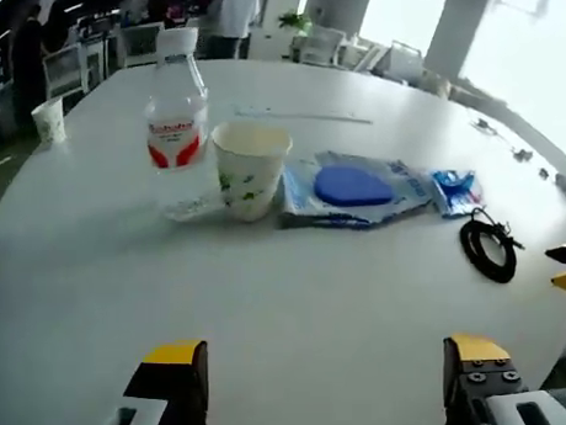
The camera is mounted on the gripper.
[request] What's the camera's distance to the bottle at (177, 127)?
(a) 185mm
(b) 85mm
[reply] (a)
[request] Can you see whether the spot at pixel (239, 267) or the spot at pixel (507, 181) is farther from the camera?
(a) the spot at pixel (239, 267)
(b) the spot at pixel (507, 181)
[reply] (b)
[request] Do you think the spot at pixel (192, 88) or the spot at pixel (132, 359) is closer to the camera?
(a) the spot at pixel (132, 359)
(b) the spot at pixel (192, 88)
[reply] (a)
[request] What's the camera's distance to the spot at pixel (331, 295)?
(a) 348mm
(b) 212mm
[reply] (b)
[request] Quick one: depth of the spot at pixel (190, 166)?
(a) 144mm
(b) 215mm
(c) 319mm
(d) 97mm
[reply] (b)
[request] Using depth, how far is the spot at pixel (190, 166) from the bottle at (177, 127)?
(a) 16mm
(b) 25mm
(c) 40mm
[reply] (c)
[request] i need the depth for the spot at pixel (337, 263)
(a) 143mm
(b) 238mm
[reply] (b)
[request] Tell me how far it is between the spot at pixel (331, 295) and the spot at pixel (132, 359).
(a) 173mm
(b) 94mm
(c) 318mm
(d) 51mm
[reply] (a)
